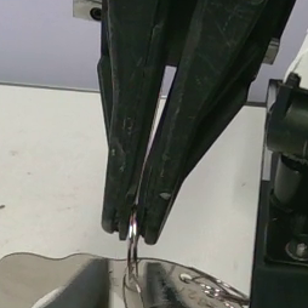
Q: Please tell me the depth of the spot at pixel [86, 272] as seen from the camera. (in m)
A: About 0.130 m.
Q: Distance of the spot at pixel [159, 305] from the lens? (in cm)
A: Roughly 10.3 cm from the viewpoint.
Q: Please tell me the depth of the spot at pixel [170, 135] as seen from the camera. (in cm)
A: Roughly 15.5 cm.
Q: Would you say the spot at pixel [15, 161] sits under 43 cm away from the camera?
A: no
